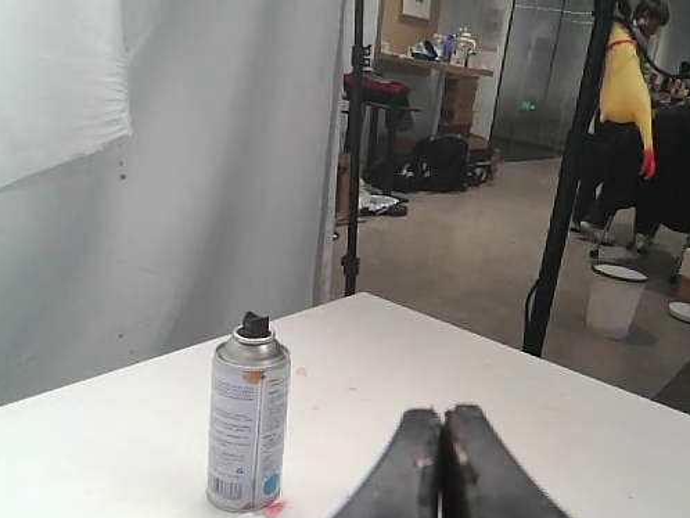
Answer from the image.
grip width for the spray can at [251, 363] - 0.058 metres
the spray can at [251, 363] length - 0.163 metres
